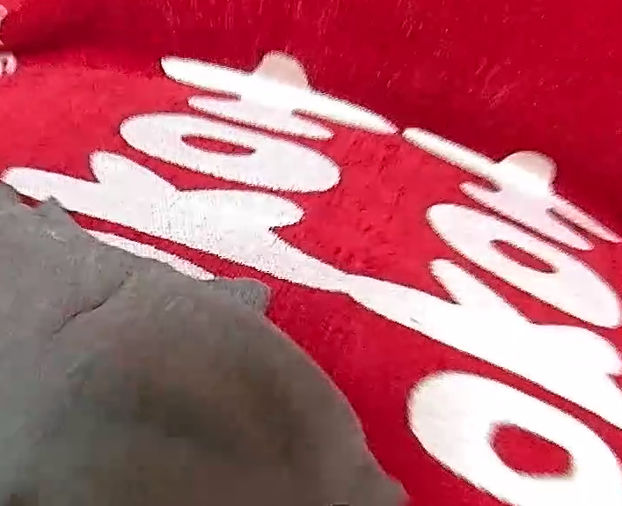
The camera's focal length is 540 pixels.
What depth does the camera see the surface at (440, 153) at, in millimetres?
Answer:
~395 millimetres
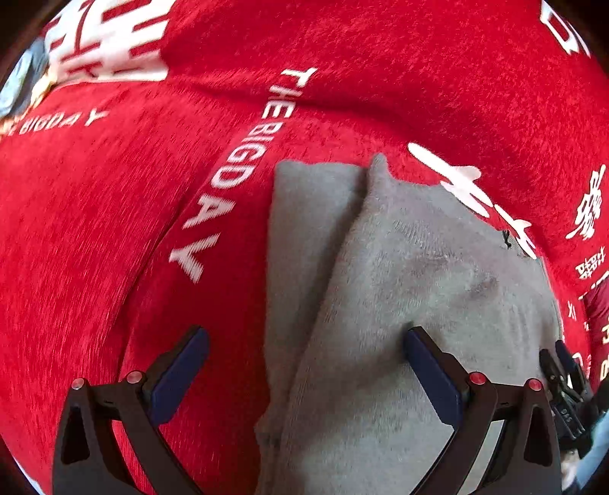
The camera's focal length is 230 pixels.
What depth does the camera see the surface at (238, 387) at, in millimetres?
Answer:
~97 millimetres
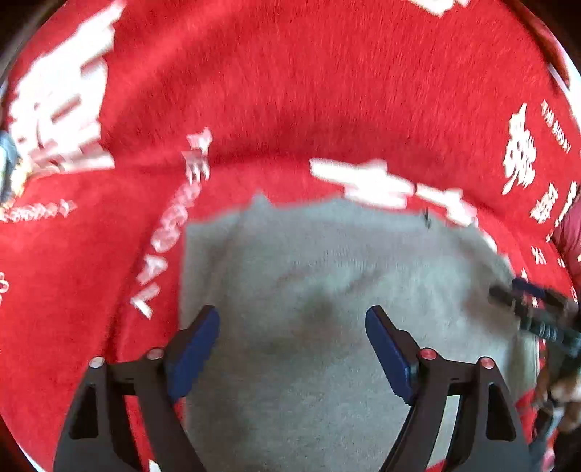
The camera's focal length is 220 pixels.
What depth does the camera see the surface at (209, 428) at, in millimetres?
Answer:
~100 millimetres
